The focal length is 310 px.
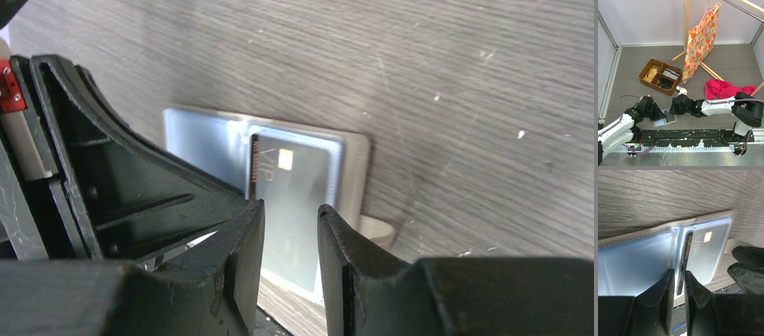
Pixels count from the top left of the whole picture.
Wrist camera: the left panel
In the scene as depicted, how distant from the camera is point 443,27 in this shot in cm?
12.7

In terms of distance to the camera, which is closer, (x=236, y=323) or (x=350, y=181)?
(x=236, y=323)

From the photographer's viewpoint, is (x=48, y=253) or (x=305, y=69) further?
(x=305, y=69)

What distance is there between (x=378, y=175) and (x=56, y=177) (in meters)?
0.145

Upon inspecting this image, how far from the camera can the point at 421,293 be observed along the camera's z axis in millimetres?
35

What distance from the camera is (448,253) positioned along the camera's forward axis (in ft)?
0.470

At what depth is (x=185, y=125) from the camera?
21.5cm

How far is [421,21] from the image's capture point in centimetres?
13.1

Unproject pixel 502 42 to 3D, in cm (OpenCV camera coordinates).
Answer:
(7.8, -4.8, 11.8)

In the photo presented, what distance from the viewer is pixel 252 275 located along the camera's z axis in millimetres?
103

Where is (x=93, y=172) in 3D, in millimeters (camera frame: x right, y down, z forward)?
(-96, 2, 145)

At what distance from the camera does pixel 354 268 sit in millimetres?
71

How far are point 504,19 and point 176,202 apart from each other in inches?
6.55

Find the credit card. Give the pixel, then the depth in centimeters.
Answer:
(297, 169), 17.1 centimeters

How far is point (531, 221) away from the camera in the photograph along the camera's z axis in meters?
0.123

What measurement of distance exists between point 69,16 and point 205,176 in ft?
0.785

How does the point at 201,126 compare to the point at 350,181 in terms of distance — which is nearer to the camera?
the point at 350,181

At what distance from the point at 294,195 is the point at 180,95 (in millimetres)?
117
